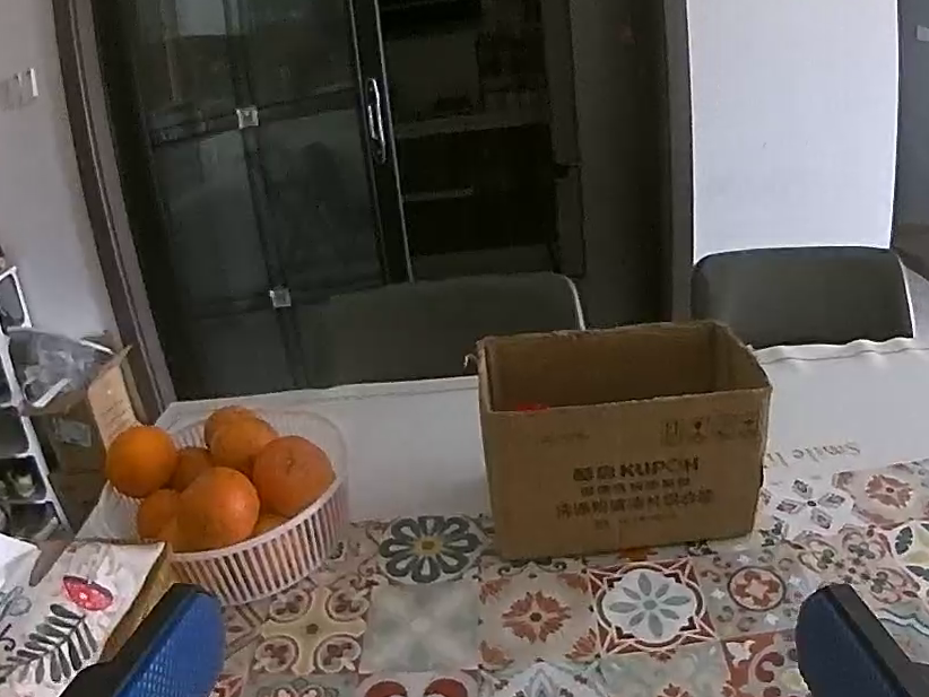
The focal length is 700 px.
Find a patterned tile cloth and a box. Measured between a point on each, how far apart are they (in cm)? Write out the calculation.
Patterned tile cloth: at (439, 658), depth ~ 51.1 cm
Box: at (621, 437), depth ~ 54.0 cm
Offset in the image plane ~ 22.2 cm
Depth offset = 54.0 - 51.1 = 2.9 cm
Distance = sqrt(offset in the image plane**2 + depth offset**2) = sqrt(22.2**2 + 2.9**2) = 22.4 cm
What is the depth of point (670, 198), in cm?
166.2
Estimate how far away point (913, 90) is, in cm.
324.6
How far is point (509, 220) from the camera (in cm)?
202.1
